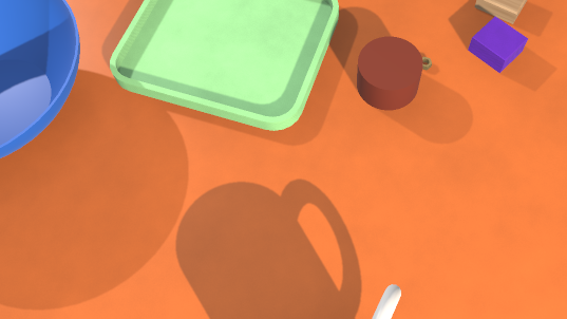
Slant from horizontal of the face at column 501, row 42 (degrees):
0°
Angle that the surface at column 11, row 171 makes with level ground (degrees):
0°
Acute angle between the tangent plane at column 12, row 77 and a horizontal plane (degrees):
0°
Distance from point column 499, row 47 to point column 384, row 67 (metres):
0.102 meters
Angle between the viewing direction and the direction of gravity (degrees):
26°
